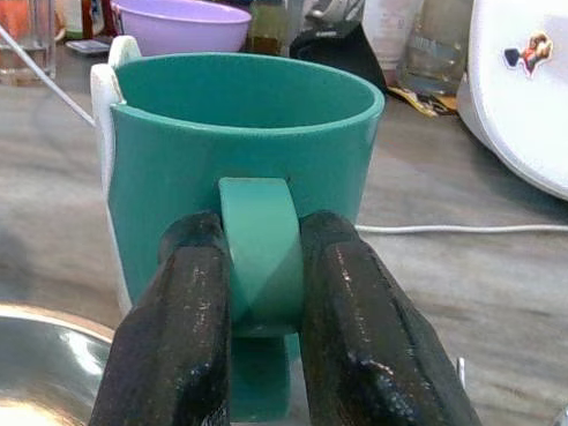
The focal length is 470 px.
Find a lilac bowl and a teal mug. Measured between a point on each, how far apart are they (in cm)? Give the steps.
Lilac bowl: pixel (181, 35), depth ≈ 44.1 cm
Teal mug: pixel (259, 140), depth ≈ 10.3 cm
Gap in the image plane ≈ 16.8 cm
Depth gap = 44.1 − 10.3 = 33.8 cm
Distance = √(gap in the image plane² + depth gap²) = √(16.8² + 33.8²) = 37.7 cm
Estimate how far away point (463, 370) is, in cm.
17.9
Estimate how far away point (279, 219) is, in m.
0.093
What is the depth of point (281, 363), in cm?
9.6
